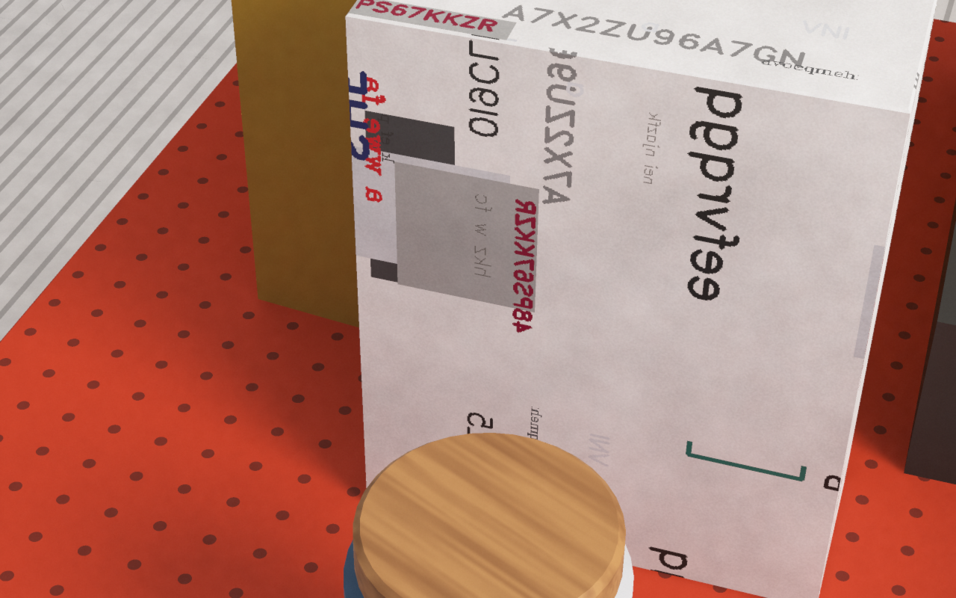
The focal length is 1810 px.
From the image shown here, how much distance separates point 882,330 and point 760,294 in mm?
211

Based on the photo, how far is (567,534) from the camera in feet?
1.602

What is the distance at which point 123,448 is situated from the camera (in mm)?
692

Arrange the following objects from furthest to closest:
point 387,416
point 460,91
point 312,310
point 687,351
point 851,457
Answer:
1. point 312,310
2. point 851,457
3. point 387,416
4. point 687,351
5. point 460,91

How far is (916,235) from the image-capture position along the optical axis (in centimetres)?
79.9

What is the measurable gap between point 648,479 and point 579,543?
13.6 centimetres

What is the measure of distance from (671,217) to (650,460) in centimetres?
10.2

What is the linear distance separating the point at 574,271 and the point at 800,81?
100mm

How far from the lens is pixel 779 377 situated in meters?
0.573

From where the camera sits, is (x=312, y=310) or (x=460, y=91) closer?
(x=460, y=91)

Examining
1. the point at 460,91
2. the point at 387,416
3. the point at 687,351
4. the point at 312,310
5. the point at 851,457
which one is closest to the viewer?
the point at 460,91

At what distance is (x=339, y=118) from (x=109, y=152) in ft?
5.836

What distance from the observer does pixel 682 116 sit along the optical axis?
0.524 meters

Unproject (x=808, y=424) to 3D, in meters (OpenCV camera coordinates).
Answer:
(0.106, 0.040, 0.581)

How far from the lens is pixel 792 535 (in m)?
0.614

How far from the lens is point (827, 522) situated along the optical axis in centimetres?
60.5

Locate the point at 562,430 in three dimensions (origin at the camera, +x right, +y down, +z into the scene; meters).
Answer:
(0.029, 0.045, 0.616)

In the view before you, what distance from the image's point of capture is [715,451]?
0.601 m

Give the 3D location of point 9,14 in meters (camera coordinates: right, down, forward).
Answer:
(-0.691, -0.419, 2.674)

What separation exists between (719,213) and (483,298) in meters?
0.090

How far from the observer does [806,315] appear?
1.819ft

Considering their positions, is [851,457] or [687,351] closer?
[687,351]
